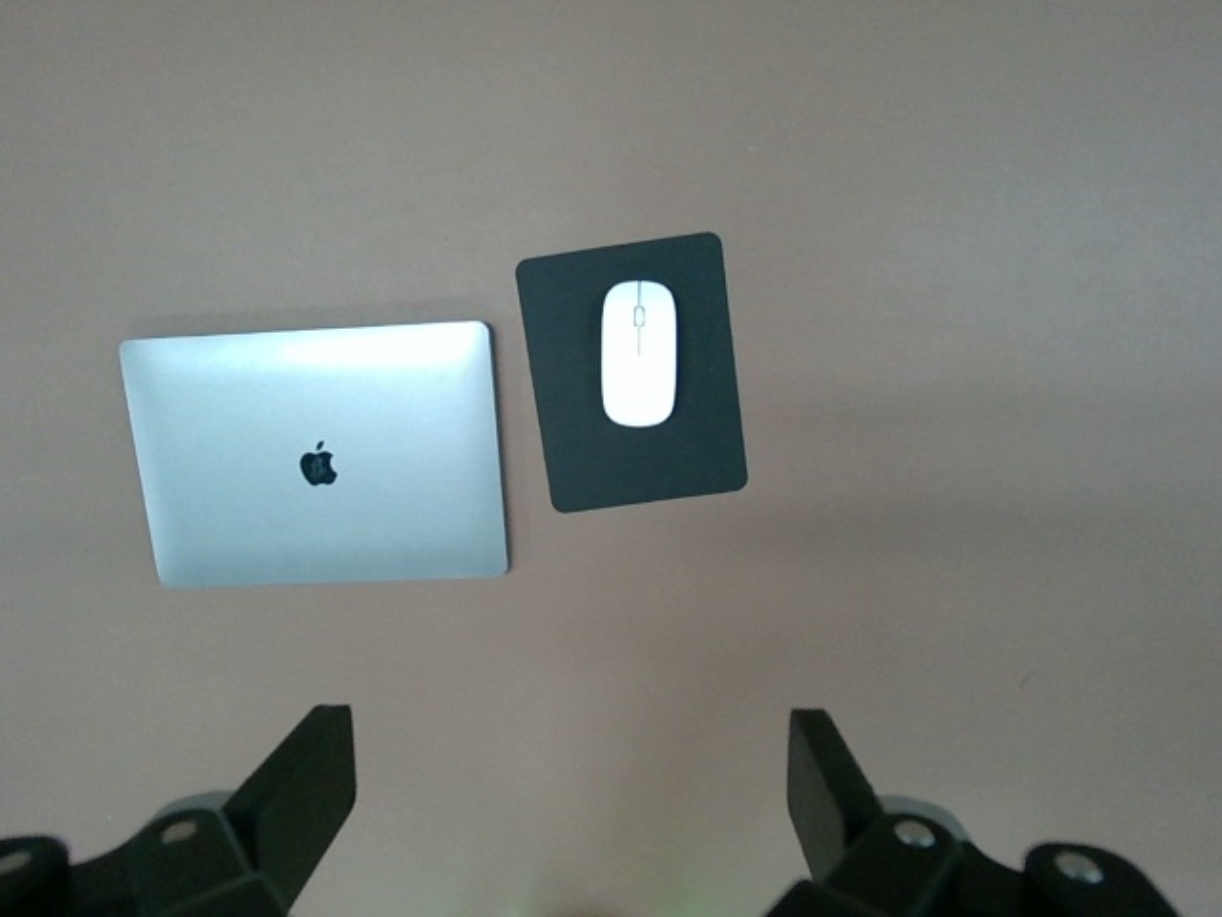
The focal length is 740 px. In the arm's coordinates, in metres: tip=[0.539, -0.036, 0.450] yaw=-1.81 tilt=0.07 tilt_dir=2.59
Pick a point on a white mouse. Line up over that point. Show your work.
White mouse: pixel (638, 306)
Spot straight below the gripper: (616, 459)
Gap right in the image ~ 0.021 m
Gap up in the image ~ 0.122 m
Image right, in the arm's axes = (cos(yaw), sin(yaw)) = (cos(-1.81), sin(-1.81)) = (-0.237, -0.972)
Image up, in the arm's axes = (-sin(yaw), cos(yaw)) = (0.972, -0.237)
Move = gap right * image right + gap up * image up = 0.021 * (-0.237, -0.972) + 0.122 * (0.972, -0.237) = (0.114, -0.049) m
Goal = tip + move = (0.539, -0.036) + (0.114, -0.049) = (0.653, -0.085) m
Length of the move = sqrt(0.114**2 + (-0.049)**2) = 0.124 m
Lined up before the move (within 0.02 m)? 0.124 >= 0.02, so no
